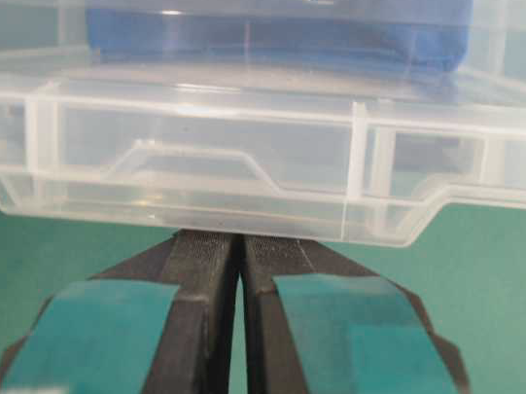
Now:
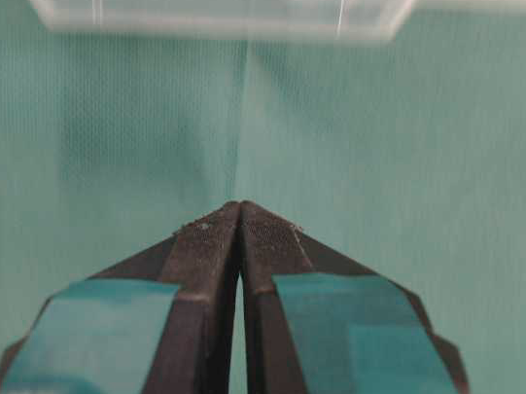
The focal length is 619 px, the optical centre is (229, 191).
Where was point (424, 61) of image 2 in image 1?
out of view
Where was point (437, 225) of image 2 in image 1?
out of view
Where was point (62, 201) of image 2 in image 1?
out of view
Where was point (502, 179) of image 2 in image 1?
out of view
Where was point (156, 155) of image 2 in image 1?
out of view
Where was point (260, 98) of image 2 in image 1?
out of view
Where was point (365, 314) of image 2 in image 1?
on the gripper
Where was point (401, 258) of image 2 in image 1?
out of view
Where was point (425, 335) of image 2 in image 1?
on the gripper
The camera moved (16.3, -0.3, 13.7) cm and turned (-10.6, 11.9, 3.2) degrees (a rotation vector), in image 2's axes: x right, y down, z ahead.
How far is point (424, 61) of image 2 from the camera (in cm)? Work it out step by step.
Match in image 1: out of view, so can't triangulate
Depth by eye ≈ 17.5 cm
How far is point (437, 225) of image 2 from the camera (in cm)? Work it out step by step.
Match in image 1: out of view, so can't triangulate
Depth by eye ≈ 19.5 cm
